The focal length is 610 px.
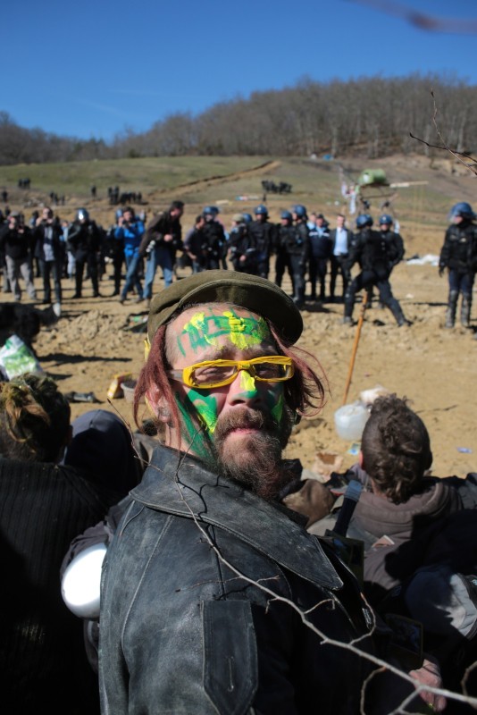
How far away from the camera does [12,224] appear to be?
1246cm

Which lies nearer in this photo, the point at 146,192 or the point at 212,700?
the point at 212,700

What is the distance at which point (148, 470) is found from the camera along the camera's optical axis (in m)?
1.55

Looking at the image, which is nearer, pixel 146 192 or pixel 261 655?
pixel 261 655

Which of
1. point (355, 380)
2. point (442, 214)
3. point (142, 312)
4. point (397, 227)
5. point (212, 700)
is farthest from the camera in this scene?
point (442, 214)

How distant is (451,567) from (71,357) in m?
8.16

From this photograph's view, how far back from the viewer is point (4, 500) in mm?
2264

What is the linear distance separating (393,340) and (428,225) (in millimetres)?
21580

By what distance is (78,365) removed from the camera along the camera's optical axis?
9.00 metres

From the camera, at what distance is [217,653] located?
1.09 meters

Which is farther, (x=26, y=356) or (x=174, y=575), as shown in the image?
(x=26, y=356)

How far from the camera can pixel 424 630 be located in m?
2.00

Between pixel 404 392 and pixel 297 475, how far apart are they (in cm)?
482

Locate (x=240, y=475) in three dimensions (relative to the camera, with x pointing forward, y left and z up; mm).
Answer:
(1499, -5, -291)

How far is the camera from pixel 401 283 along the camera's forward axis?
57.7 feet

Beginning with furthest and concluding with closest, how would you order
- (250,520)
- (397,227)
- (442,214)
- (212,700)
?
(442,214), (397,227), (250,520), (212,700)

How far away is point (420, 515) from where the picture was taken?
2695 millimetres

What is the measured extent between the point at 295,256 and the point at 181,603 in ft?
39.9

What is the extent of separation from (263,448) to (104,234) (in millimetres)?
16520

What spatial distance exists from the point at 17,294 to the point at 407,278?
11210 mm

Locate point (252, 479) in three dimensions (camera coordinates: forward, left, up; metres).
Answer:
(1.50, -0.03, -0.30)

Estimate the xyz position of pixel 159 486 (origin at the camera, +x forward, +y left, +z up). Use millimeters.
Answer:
(1445, 188, -306)

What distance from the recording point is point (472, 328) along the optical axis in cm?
1113
